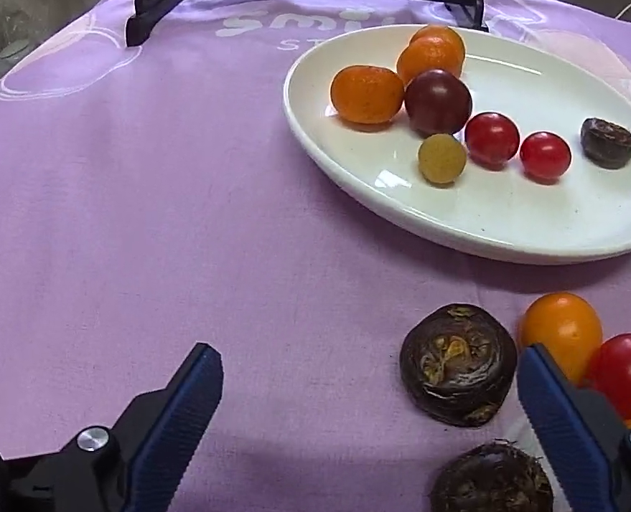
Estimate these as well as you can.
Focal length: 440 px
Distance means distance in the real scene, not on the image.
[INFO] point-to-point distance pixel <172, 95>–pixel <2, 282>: 17.9 centimetres
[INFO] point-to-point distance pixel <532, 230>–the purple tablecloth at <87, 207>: 23.9 centimetres
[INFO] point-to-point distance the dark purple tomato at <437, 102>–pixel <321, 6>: 26.2 centimetres
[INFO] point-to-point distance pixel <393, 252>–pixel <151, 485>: 15.6 centimetres
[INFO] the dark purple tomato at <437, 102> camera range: 23.4 centimetres
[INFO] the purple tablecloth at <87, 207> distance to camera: 22.3 centimetres
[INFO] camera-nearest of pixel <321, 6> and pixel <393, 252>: Pixel <393, 252>
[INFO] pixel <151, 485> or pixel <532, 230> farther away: Pixel <532, 230>
